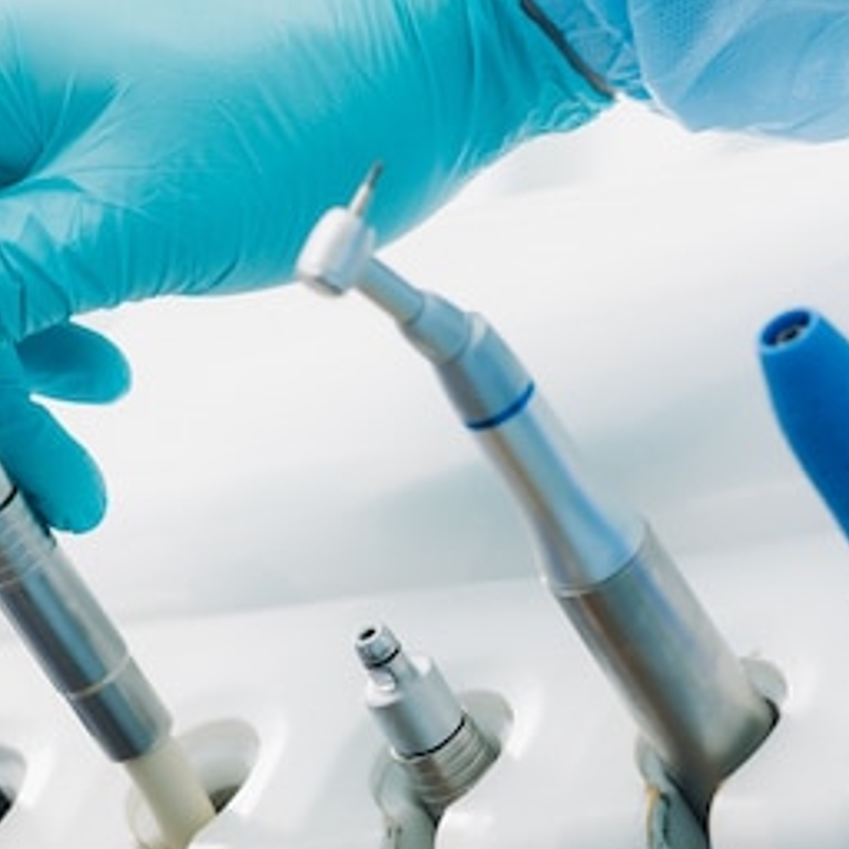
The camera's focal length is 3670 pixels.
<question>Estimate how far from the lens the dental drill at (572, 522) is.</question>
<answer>about 58 cm</answer>
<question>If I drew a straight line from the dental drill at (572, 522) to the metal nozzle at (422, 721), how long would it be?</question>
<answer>about 6 cm</answer>
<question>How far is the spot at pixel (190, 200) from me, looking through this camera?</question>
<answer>about 75 cm</answer>
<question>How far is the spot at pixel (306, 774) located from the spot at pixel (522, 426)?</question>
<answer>about 11 cm</answer>
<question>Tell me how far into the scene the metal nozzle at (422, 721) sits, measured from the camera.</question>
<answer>about 63 cm</answer>
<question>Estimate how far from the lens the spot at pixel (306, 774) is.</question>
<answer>about 66 cm</answer>
